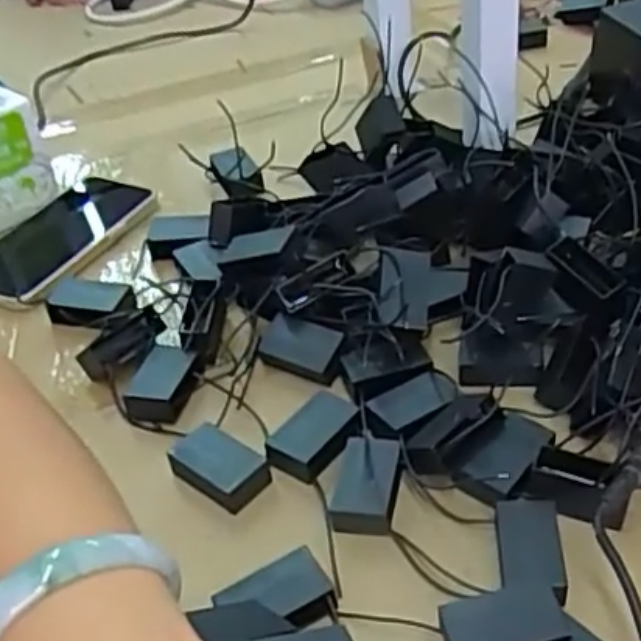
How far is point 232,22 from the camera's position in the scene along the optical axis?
980 mm

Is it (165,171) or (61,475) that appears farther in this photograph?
(165,171)

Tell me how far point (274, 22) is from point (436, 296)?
0.531 meters

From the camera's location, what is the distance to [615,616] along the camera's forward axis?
0.378 m

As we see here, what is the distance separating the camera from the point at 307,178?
664mm

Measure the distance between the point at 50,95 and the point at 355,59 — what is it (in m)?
0.284

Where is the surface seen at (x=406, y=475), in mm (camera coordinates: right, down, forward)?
(45, 80, 448)

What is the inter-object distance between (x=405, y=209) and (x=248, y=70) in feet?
1.175

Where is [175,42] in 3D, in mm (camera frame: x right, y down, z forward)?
(-147, -284, 929)

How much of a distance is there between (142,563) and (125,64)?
74.4 cm

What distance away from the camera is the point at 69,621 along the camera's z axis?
0.245 metres

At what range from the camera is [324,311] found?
0.518m

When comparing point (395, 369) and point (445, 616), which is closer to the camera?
point (445, 616)

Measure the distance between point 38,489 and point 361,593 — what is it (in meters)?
0.173

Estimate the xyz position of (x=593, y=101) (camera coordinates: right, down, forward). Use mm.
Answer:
(234, -188, 739)

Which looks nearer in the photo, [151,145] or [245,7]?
[151,145]

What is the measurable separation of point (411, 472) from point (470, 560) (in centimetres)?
6.1

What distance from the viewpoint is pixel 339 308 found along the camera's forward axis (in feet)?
1.686

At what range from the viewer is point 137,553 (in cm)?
26.4

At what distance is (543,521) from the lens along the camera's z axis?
395mm

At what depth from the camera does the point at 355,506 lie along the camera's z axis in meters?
0.419

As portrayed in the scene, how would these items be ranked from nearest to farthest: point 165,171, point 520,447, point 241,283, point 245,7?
point 520,447 → point 241,283 → point 165,171 → point 245,7

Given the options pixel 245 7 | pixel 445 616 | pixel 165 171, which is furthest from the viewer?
pixel 245 7
